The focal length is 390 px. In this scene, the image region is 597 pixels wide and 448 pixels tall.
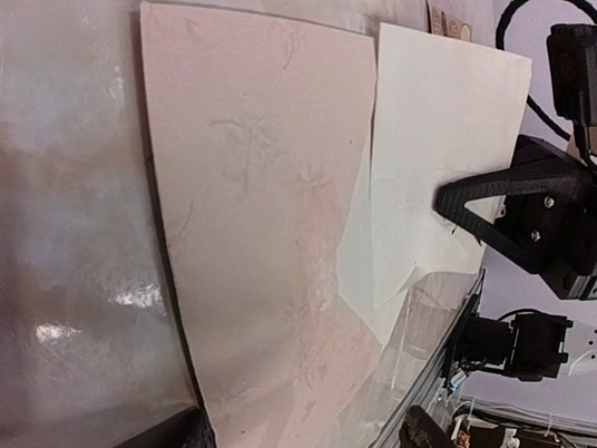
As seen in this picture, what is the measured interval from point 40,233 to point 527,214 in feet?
0.745

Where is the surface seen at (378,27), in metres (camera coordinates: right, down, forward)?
(0.034, -0.085, 0.154)

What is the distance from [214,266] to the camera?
3.65 inches

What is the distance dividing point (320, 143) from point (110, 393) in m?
0.094

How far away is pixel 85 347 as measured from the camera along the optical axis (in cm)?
6.5

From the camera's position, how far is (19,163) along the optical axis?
0.168 ft

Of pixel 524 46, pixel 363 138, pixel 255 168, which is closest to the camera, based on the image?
pixel 255 168

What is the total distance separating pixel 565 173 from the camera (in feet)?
0.572

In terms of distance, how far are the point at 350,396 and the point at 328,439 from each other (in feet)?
0.082

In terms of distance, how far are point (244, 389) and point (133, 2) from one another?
0.339 feet

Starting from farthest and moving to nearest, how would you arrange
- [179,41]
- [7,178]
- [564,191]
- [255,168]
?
[564,191], [255,168], [179,41], [7,178]

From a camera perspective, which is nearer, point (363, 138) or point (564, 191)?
point (363, 138)

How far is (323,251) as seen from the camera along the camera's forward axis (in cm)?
13.7

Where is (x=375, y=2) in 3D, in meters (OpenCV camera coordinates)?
(0.033, -0.096, 0.150)

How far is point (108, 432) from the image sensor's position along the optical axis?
0.228 feet

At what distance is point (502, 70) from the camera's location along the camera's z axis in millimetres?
164

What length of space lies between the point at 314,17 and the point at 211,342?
0.101 m

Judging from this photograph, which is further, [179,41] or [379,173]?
[379,173]

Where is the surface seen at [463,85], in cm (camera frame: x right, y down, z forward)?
(7.9, -6.7, 16.9)

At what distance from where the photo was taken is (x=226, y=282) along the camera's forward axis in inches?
3.83

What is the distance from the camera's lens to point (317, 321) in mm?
141

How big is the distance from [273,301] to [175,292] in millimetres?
38

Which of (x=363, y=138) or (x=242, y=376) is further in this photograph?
(x=363, y=138)
